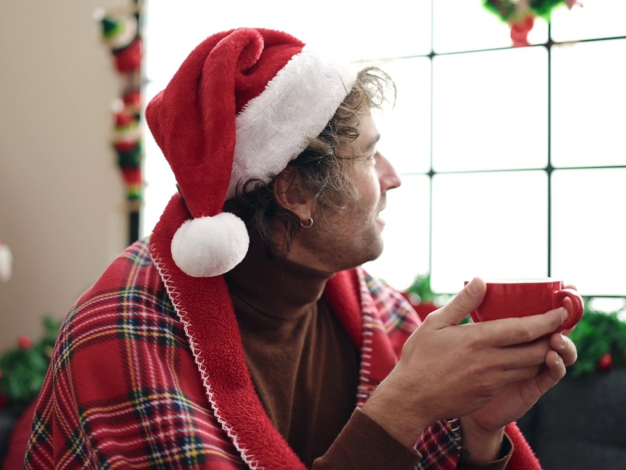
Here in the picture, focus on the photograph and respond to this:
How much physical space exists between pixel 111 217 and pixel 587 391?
1.76 metres

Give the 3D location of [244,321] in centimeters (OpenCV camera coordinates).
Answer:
(-11, 15, 113)

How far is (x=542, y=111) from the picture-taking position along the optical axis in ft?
7.01

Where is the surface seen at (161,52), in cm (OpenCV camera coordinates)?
(-61, -73, 269)

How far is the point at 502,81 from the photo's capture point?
2.20m

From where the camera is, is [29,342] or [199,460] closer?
[199,460]

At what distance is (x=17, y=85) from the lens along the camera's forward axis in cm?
269

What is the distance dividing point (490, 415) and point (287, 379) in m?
0.34

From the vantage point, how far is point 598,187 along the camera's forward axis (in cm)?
209

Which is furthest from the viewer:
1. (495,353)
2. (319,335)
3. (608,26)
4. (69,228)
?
(69,228)

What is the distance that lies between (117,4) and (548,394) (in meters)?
2.06

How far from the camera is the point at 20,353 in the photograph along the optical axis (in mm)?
2087

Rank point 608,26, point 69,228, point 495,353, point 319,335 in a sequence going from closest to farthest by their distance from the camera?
1. point 495,353
2. point 319,335
3. point 608,26
4. point 69,228

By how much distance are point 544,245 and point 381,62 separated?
1132 mm

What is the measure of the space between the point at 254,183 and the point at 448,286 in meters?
1.39

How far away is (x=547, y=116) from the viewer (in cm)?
213

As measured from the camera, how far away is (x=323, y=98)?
1068 mm

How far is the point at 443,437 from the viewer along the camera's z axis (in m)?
1.08

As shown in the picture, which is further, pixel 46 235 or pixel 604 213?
pixel 46 235

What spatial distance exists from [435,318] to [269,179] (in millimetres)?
361

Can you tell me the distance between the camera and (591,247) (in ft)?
6.90

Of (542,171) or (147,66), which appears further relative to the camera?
(147,66)

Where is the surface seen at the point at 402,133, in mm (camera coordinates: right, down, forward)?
(315, -355, 2339)
